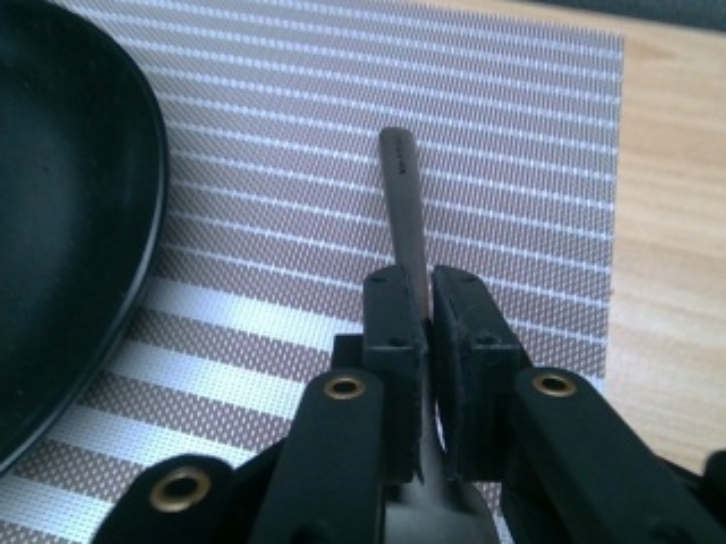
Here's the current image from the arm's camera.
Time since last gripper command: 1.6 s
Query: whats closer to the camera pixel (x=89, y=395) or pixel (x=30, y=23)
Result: Pixel (x=89, y=395).
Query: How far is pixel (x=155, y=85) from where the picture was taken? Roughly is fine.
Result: 21 centimetres.
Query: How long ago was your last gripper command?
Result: 1.6 seconds ago
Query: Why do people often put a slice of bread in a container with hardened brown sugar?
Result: The sugar takes up moisture from the bread and becomes soft again.
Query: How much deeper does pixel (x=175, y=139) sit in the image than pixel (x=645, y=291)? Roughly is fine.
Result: 3 centimetres.
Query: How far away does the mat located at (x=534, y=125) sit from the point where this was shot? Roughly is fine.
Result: 19 centimetres.
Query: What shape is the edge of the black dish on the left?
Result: Curved, like part of a circle
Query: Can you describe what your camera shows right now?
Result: A black gripper reaches in from the bottom of the view, with its jaws around a long, dark grey utensil. Beneath it is a woven mat with white and greyish-brown stripes, lying on a light wooden surface. Part of a round black dish is visible on the left.
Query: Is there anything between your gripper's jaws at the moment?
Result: Yes, a long, dark grey utensil is between them.
